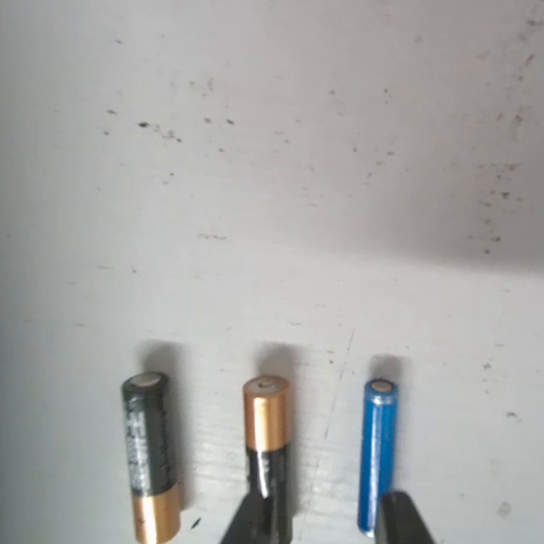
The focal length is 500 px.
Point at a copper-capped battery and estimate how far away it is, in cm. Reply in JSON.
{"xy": [143, 389], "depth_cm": 14.8}
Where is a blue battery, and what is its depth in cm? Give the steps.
Pixel: (379, 395)
Opposite edges: (372, 535), (382, 379)
Size in the image = √((382 - 372)² + (535 - 379)²) = 156 px
Physical size ≈ 4.5 cm
Distance = focal length × physical size / size in the image = 500 × 4.5 / 156 = 14.4 cm
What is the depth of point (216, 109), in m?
0.145
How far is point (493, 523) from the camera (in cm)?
15.3
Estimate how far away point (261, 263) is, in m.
0.150
